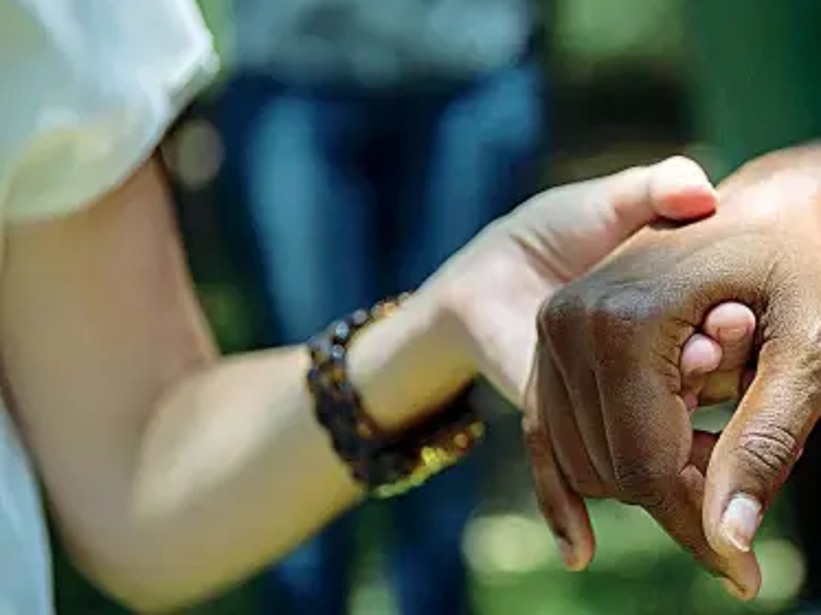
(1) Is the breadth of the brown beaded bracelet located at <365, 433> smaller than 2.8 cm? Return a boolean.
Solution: false
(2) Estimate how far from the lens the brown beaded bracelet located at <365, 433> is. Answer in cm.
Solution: approx. 90.3 cm
